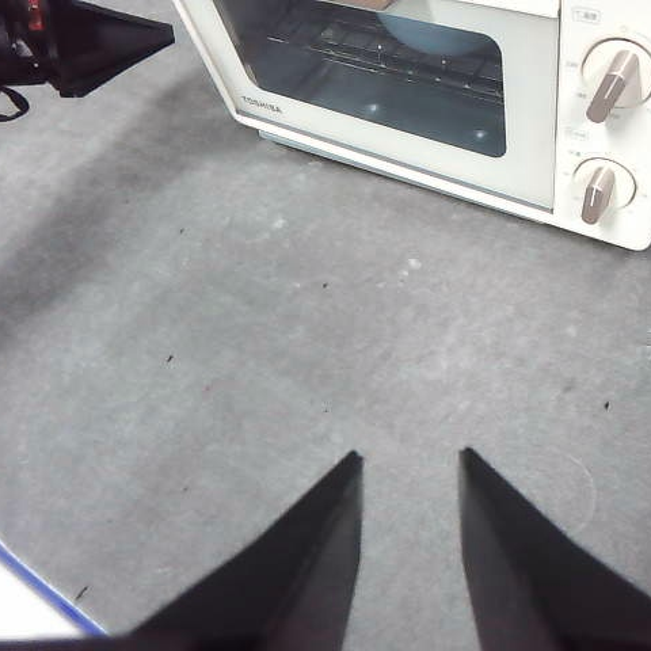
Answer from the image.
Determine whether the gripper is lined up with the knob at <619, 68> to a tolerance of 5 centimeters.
nope
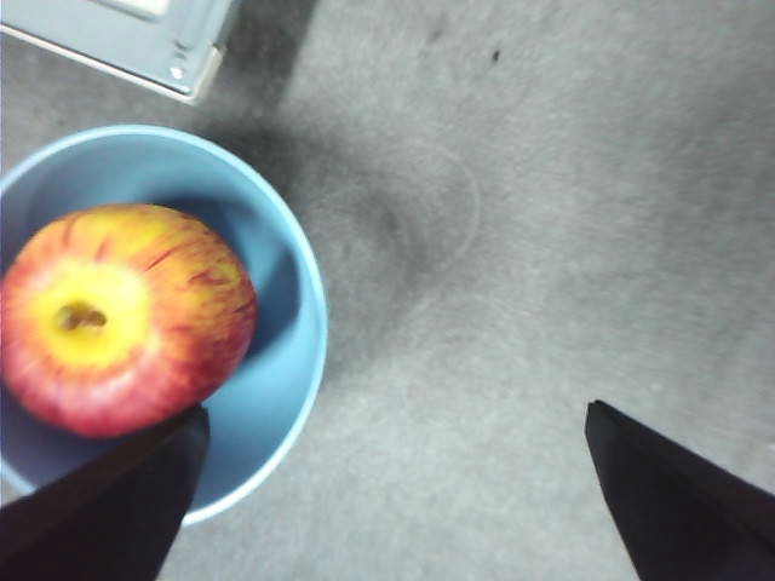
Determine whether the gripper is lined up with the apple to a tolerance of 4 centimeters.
nope
